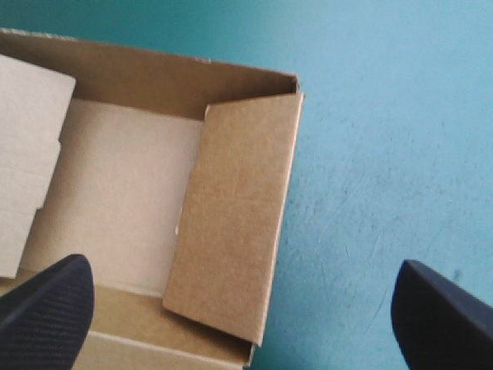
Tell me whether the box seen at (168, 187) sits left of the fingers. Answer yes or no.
yes
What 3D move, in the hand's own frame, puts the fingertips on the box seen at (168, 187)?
left: 2.8 in; down: 2.9 in; forward: 10.2 in
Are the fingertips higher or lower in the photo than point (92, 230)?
lower
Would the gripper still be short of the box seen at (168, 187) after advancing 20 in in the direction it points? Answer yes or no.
no
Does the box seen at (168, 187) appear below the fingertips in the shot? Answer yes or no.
no
